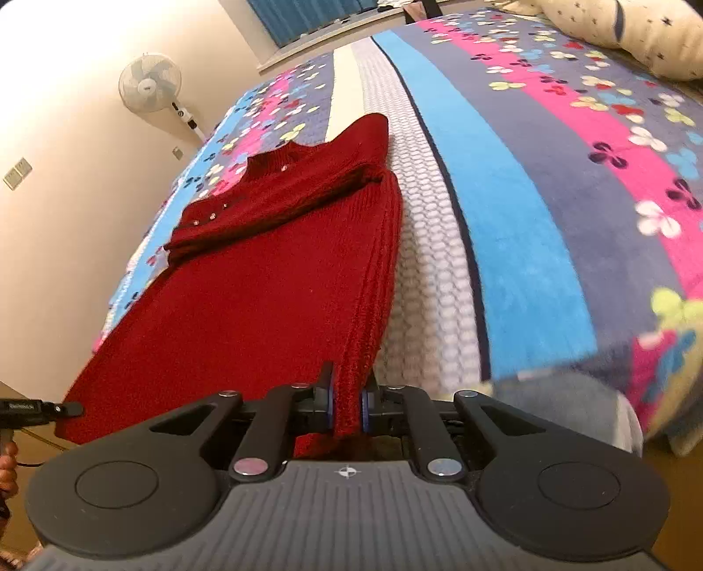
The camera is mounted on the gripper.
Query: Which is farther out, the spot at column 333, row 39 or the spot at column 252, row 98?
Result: It would be the spot at column 333, row 39.
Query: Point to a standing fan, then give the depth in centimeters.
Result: column 152, row 84, 144.8 cm
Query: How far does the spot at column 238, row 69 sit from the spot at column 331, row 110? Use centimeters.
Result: That's roughly 159.3 cm.
